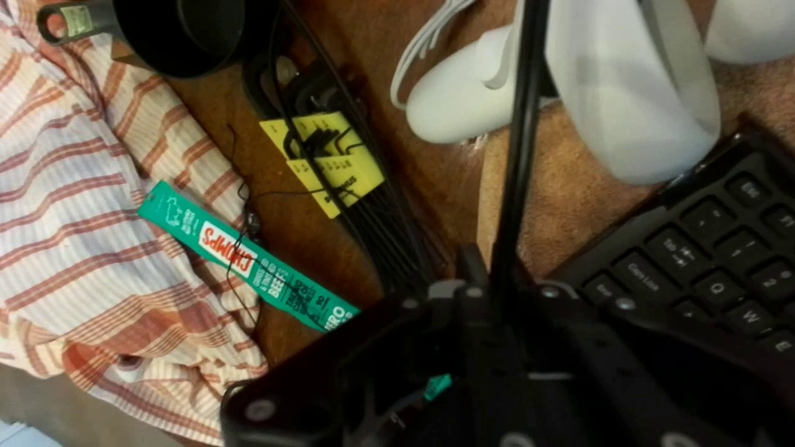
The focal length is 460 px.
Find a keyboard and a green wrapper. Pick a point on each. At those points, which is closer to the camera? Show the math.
Keyboard: pixel (720, 248), depth ≈ 19.7 cm
Green wrapper: pixel (267, 282), depth ≈ 30.7 cm
Comparison: 19.7 < 30.7
Closer to the camera: keyboard
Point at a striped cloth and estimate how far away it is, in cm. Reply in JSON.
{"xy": [80, 217], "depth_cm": 31.1}
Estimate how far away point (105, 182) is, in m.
0.323
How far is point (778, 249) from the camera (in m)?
0.190
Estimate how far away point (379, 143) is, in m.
0.266
